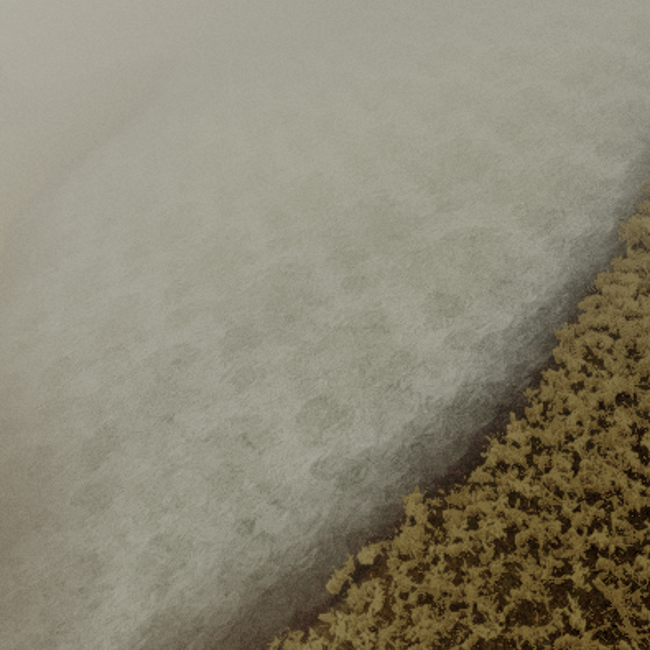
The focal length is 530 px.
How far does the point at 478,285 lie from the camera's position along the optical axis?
1655 centimetres

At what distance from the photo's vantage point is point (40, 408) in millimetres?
19655

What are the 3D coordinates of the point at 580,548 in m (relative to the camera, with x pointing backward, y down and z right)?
(-9.85, 4.21, 4.88)

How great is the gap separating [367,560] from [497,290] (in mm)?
8814

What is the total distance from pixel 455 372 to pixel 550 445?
335 centimetres

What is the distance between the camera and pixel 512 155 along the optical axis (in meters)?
21.4

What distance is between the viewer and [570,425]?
1161 cm

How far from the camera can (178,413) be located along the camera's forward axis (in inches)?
676

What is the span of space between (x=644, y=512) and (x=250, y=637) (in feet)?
27.4

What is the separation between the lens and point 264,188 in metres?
26.9

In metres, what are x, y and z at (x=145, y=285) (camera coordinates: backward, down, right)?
(-23.54, -1.81, -7.48)

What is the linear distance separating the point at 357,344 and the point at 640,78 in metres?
18.8

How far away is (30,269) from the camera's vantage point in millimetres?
28188

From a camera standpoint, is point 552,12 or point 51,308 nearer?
point 51,308

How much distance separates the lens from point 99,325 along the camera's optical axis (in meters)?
22.4

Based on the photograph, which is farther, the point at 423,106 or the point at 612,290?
the point at 423,106

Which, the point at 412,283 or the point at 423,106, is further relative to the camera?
the point at 423,106

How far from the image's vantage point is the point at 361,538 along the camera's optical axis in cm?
1209

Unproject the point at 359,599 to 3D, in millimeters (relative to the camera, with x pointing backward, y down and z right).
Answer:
(-11171, 5519, 789)

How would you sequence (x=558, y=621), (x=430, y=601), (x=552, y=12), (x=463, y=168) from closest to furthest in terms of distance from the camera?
(x=558, y=621) < (x=430, y=601) < (x=463, y=168) < (x=552, y=12)

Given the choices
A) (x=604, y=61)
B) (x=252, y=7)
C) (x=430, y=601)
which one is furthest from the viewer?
(x=252, y=7)
